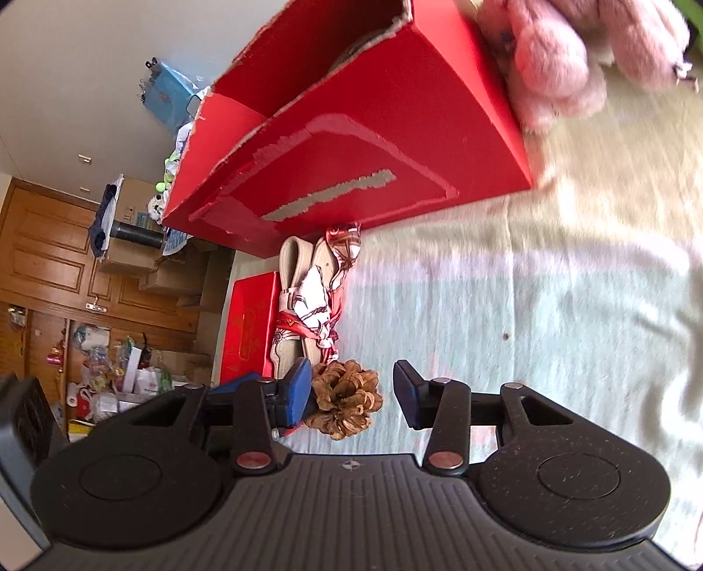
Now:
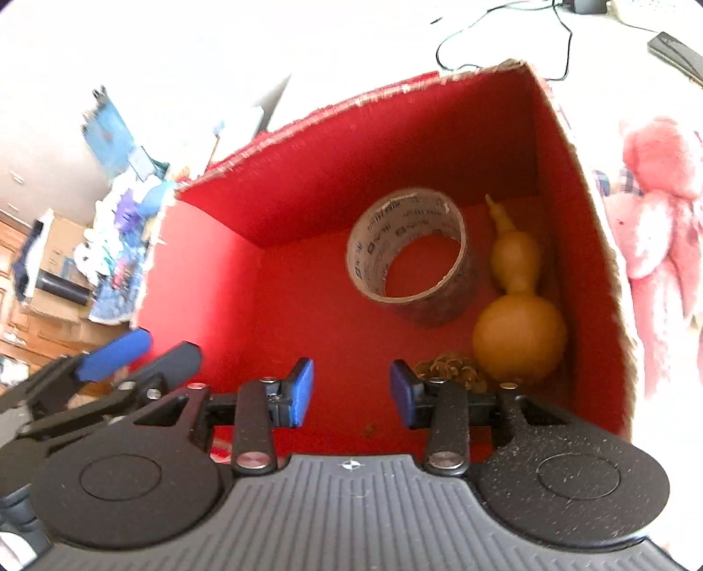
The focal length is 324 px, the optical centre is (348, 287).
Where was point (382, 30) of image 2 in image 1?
out of view
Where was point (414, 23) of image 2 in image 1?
out of view
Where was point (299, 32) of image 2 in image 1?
out of view
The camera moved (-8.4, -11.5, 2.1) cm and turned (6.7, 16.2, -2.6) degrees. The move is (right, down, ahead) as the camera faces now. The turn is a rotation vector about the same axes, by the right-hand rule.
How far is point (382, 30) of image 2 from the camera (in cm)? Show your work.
Same point in image 1: out of view, so can't triangulate
Depth by eye ≈ 47.2 cm
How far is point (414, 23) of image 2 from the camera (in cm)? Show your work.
Same point in image 1: out of view, so can't triangulate
Depth by eye ≈ 45.5 cm
